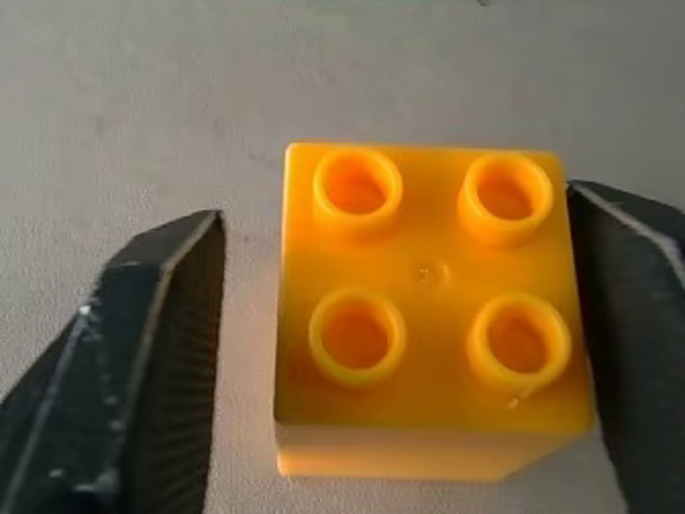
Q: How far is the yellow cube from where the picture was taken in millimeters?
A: The yellow cube sits about 86 millimetres away.
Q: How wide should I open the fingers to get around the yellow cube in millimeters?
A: 32 millimetres or so.
